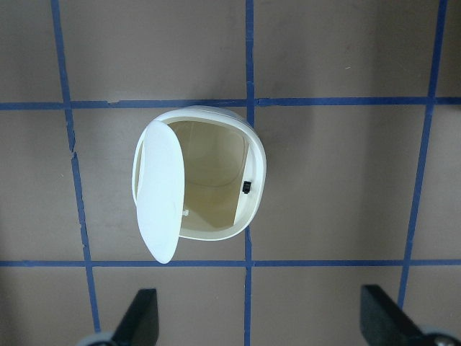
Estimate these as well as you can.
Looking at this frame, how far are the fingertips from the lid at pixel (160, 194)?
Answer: about 0.141 m
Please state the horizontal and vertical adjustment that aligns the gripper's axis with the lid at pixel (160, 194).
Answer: 0.071 m to the left, 0.030 m up
